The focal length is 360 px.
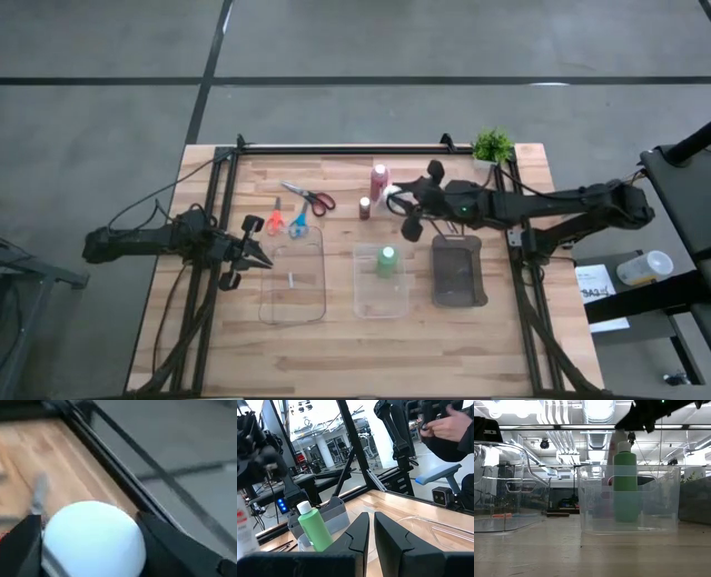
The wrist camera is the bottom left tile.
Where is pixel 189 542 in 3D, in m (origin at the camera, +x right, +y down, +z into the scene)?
(0.016, 0.013, 0.090)

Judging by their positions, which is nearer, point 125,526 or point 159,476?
point 125,526

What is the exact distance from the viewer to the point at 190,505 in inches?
81.52

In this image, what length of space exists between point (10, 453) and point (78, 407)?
0.182 meters

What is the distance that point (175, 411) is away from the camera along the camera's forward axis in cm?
301.0

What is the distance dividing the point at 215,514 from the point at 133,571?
203.4cm

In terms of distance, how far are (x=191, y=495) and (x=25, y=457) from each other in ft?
5.518

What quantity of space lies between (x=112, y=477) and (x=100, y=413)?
2183mm

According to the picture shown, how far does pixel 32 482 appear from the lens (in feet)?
1.714

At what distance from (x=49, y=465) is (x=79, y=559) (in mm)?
478

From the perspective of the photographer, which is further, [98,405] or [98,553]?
[98,405]

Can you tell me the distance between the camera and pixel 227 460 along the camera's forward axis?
2592 mm

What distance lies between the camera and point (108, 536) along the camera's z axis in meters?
0.107

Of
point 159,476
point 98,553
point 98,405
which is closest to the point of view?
point 98,553

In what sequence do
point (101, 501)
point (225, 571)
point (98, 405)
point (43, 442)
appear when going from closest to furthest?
point (225, 571) < point (101, 501) < point (43, 442) < point (98, 405)

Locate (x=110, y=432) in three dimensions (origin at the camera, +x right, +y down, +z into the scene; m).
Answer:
(-0.061, -0.385, 2.497)

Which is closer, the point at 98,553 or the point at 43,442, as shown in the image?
the point at 98,553

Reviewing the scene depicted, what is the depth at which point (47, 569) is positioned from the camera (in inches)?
3.93

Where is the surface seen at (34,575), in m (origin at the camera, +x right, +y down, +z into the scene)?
(-0.020, 0.020, 0.084)

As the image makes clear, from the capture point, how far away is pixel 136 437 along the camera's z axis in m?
2.535

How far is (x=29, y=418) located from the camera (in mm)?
654

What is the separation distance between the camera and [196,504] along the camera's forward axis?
6.869 feet

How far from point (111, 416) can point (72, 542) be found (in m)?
2.645
